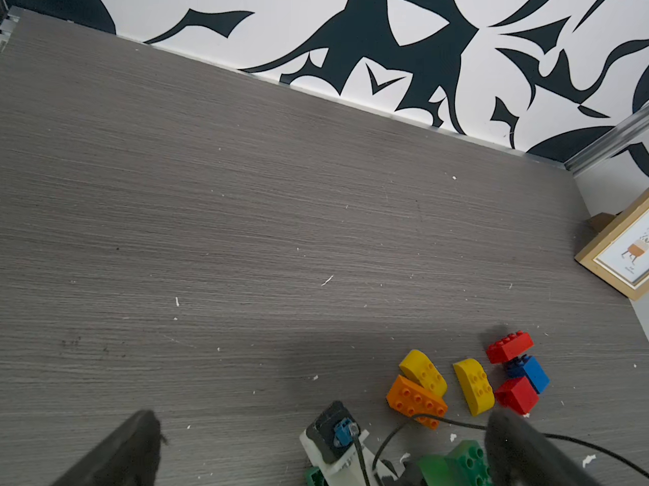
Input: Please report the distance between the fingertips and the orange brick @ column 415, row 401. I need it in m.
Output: 0.349
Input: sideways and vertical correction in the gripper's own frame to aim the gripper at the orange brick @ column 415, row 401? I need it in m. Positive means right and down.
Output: (0.115, 0.251)
